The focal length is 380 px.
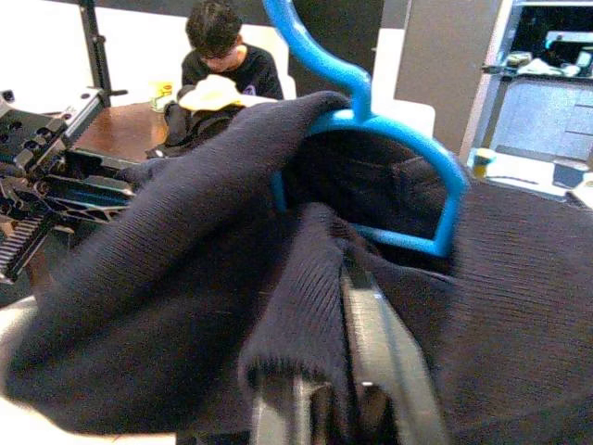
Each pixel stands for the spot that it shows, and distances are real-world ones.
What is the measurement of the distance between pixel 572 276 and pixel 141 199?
0.100 m

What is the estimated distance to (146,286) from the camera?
0.090 m

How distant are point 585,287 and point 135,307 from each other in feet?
0.348

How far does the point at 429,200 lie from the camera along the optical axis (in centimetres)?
12.5

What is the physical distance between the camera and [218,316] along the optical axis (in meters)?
0.092

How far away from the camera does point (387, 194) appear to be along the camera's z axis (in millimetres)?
133

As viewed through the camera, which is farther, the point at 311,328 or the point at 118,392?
the point at 118,392

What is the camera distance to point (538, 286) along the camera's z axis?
8.5 cm

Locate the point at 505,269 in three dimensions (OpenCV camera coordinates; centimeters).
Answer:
(4.8, 1.2, 8.6)

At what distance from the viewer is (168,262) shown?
3.28 inches

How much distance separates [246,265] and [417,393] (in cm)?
4.8

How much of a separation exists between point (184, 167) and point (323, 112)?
0.128 feet

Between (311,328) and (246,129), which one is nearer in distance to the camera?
(311,328)

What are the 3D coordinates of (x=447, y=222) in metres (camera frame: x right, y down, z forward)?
(0.044, 0.001, 0.110)

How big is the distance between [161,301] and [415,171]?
8.4 cm

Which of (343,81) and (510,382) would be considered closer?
(510,382)

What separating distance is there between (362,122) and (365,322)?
5.7cm

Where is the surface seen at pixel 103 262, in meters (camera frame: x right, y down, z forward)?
(-0.044, 0.010, 0.086)

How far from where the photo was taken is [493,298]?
8.2 cm

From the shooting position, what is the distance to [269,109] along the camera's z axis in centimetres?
9.6

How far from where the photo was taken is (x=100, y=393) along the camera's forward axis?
9.2 cm
